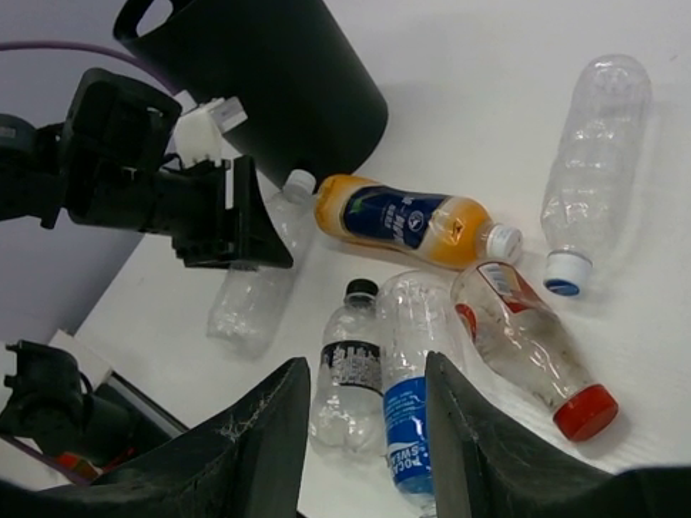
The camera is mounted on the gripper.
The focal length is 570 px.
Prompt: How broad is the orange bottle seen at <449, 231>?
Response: 5.3 cm

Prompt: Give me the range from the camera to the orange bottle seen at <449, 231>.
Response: 46.2 cm

